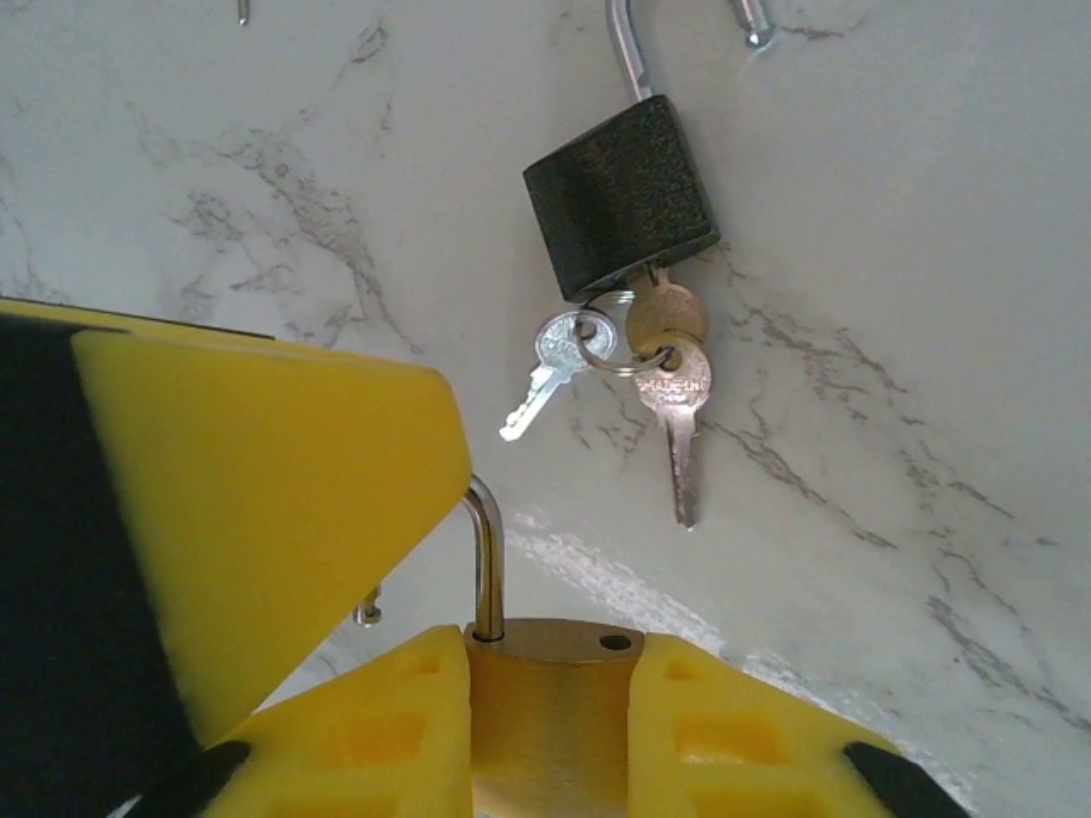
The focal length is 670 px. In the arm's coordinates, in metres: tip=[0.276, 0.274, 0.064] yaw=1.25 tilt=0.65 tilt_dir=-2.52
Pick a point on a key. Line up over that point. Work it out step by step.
Key: pixel (558, 357)
Where the gripper would land: (549, 673)
Offset right in the image: about -0.024 m
Offset up in the image: about 0.045 m
Image right, in the arm's axes = (cos(yaw), sin(yaw)) = (cos(1.25), sin(1.25)) = (0.315, 0.949)
Image up, in the arm's axes = (-sin(yaw), cos(yaw)) = (-0.949, 0.315)
Move = offset right * image right + offset up * image up = -0.024 * (0.315, 0.949) + 0.045 * (-0.949, 0.315) = (-0.050, -0.009) m
New position = tip + move = (0.276, 0.274) + (-0.050, -0.009) = (0.226, 0.265) m
Length of the move = sqrt((-0.050)^2 + (-0.009)^2) = 0.051 m
Lined up to begin with (within 0.02 m)? 0.051 >= 0.02, so no
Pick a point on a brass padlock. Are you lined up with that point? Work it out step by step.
Brass padlock: pixel (551, 680)
Where the gripper would land: (549, 673)
Offset right in the image: about 0.006 m
Offset up in the image: about 0.004 m
Image right, in the arm's axes = (cos(yaw), sin(yaw)) = (cos(1.25), sin(1.25)) = (0.315, 0.949)
Image up, in the arm's axes = (-sin(yaw), cos(yaw)) = (-0.949, 0.315)
Move = offset right * image right + offset up * image up = 0.006 * (0.315, 0.949) + 0.004 * (-0.949, 0.315) = (-0.002, 0.007) m
New position = tip + move = (0.276, 0.274) + (-0.002, 0.007) = (0.274, 0.281) m
Length of the move = sqrt((-0.002)^2 + 0.007^2) = 0.007 m
Lined up (within 0.02 m)? 0.007 < 0.02, so yes
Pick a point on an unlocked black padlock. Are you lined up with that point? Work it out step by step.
Unlocked black padlock: pixel (619, 200)
Where the gripper would land: (549, 673)
Offset right in the image: about -0.008 m (measured parallel to the ground, though from here the point appears right of the landing spot)
Offset up in the image: about 0.073 m
Image right, in the arm's axes = (cos(yaw), sin(yaw)) = (cos(1.25), sin(1.25)) = (0.315, 0.949)
Image up, in the arm's axes = (-sin(yaw), cos(yaw)) = (-0.949, 0.315)
Move = offset right * image right + offset up * image up = -0.008 * (0.315, 0.949) + 0.073 * (-0.949, 0.315) = (-0.072, 0.015) m
New position = tip + move = (0.276, 0.274) + (-0.072, 0.015) = (0.204, 0.289) m
Length of the move = sqrt((-0.072)^2 + 0.015^2) = 0.074 m
Lined up (within 0.02 m)? 0.074 >= 0.02, so no
